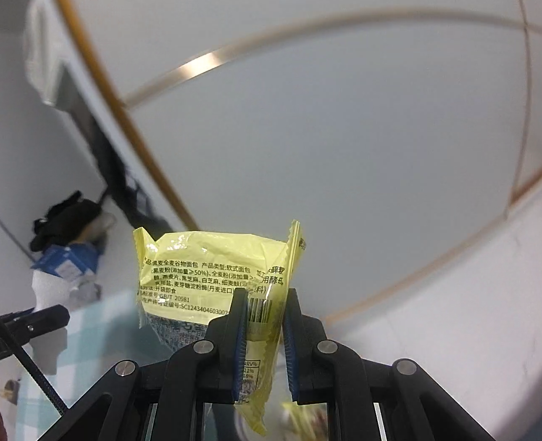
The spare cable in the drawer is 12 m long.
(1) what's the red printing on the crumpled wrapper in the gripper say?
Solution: the printing is black, not red
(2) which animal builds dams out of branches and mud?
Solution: the beaver
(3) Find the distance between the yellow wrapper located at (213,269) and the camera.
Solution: 14.3 centimeters.
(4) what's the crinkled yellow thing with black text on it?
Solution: It's a crumpled plastic food wrapper.
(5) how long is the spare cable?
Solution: 12 m
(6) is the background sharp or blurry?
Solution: blurry, out of focus
